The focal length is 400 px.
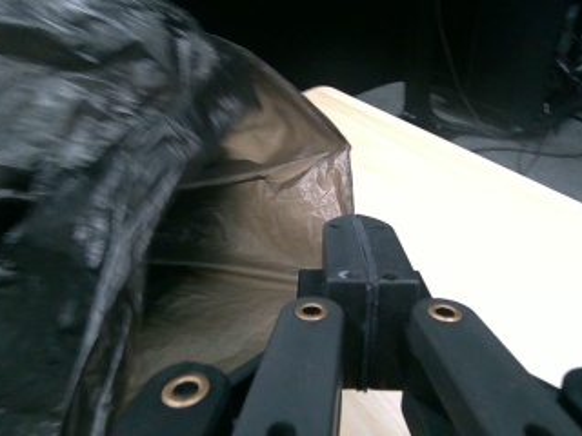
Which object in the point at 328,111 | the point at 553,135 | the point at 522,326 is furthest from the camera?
the point at 553,135

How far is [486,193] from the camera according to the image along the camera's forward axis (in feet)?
1.391

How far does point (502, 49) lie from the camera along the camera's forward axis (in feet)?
4.457

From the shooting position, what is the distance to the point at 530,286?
332 millimetres

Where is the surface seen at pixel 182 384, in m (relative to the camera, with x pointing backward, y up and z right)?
(-0.061, -0.025, -0.016)

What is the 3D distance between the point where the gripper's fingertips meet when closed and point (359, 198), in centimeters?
34.8

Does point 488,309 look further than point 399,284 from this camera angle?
Yes

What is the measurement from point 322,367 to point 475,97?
5.606 feet

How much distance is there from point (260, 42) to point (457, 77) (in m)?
0.789

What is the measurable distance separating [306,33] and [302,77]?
14.5 cm

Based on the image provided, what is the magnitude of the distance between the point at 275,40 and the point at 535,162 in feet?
3.480

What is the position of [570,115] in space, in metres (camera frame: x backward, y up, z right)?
(-1.570, 0.429, 1.163)

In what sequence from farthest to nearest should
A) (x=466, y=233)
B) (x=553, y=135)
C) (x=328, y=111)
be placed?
(x=553, y=135) → (x=328, y=111) → (x=466, y=233)

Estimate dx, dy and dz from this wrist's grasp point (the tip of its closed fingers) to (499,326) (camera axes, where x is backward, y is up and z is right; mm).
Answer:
(-199, -81, 154)

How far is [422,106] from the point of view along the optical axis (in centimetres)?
160.6

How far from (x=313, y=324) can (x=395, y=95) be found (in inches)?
69.29

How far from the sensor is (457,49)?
144.6 cm

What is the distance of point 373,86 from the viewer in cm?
157.4

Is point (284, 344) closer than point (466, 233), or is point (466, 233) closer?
point (284, 344)

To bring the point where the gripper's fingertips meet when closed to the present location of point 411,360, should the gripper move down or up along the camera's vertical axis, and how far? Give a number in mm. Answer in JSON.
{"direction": "down", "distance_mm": 21}

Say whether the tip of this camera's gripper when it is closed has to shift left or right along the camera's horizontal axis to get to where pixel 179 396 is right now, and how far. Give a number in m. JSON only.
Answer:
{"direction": "left", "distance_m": 0.032}

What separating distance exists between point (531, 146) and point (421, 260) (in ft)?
4.797

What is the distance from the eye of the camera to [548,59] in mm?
1300

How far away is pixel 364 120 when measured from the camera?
1.899 ft

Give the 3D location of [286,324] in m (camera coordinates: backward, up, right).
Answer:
(-0.071, -0.019, -0.001)

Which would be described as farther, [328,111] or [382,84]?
[382,84]

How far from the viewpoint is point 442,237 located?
390 millimetres
